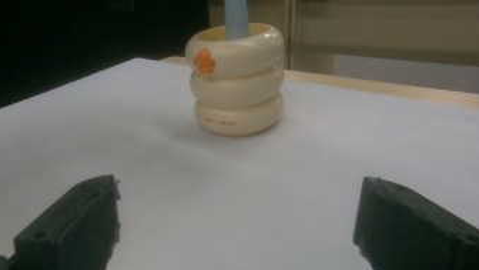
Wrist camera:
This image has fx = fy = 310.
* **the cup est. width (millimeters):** 94
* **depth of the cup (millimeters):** 303
